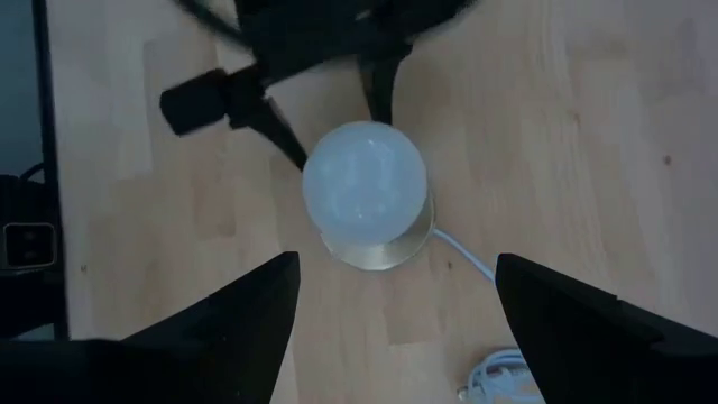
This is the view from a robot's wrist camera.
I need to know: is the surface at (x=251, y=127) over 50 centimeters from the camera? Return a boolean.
False
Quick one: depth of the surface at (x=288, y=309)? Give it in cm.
Roughly 9.6 centimeters.
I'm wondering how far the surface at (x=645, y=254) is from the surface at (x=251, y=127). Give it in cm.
The distance is about 29.5 centimeters.
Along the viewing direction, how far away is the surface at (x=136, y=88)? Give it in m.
It's 0.376 meters away.
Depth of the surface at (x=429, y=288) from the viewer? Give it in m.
It's roughly 0.300 meters from the lens.
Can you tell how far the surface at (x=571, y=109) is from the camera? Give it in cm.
I'd estimate 28.3 centimeters.
